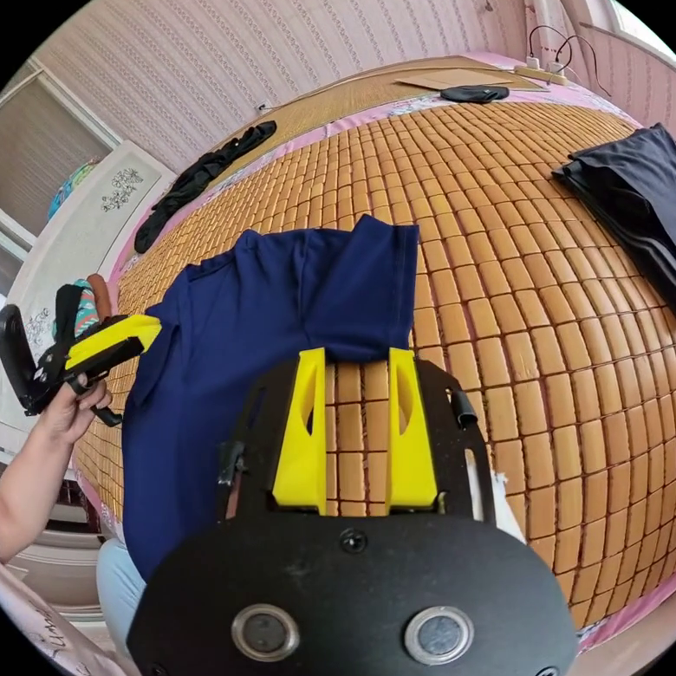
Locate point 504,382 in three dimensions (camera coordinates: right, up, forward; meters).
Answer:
(0.114, -0.030, 0.141)

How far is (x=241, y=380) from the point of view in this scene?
237 mm

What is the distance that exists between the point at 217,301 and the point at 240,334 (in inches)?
3.23

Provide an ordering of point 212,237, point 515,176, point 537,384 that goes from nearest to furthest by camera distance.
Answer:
point 537,384, point 515,176, point 212,237

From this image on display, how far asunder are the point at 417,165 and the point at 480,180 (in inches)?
3.62

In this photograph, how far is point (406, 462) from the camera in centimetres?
6.3

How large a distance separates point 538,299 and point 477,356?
0.072m

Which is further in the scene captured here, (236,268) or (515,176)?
(236,268)

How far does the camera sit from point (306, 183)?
0.360 m

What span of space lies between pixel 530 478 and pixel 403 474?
126 mm

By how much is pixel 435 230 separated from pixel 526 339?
13.5cm

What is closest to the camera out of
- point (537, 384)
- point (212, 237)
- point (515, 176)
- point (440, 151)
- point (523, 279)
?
point (537, 384)

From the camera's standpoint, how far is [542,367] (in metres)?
0.131

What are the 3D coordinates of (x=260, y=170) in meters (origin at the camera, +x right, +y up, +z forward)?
(-0.189, 0.399, 0.491)

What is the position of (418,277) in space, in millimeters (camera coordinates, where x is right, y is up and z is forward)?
(70, 54, 205)

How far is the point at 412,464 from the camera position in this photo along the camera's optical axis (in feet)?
0.205

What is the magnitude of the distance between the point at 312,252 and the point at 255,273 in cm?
8.7

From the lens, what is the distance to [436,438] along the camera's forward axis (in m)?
0.069

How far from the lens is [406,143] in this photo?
0.305m

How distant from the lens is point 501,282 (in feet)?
0.555

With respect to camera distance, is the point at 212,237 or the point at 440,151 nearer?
the point at 440,151

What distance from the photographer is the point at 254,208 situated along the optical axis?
0.393 meters

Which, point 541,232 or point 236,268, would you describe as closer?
point 541,232
